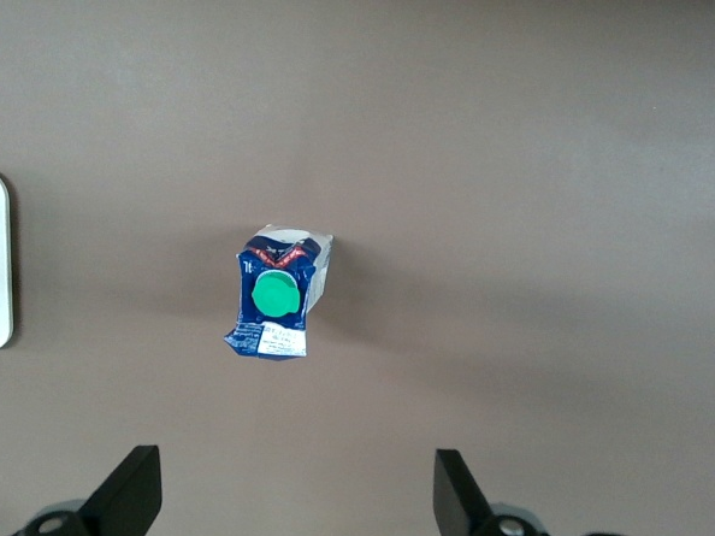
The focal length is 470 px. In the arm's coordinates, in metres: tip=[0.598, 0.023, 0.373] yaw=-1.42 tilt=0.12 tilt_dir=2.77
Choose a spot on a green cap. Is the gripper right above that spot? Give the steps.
Green cap: at (275, 294)
Going straight down, the gripper lands at: (338, 273)
Offset right in the picture ~ -0.036 m
Offset up in the picture ~ 0.023 m (measured parallel to the ground, though from here the point appears below the landing spot)
Picture right, in the arm's axes = (cos(yaw), sin(yaw)) = (cos(-1.42), sin(-1.42)) = (0.150, -0.989)
Picture up, in the arm's axes = (-sin(yaw), cos(yaw)) = (0.989, 0.150)
Move = offset right * picture right + offset up * picture up = -0.036 * (0.150, -0.989) + 0.023 * (0.989, 0.150) = (0.017, 0.039) m
New position = tip + move = (0.598, 0.023) + (0.017, 0.039) = (0.615, 0.062) m
Distance to move = sqrt(0.017**2 + 0.039**2) = 0.043 m
Lined up (within 0.02 m)? 0.043 >= 0.02, so no
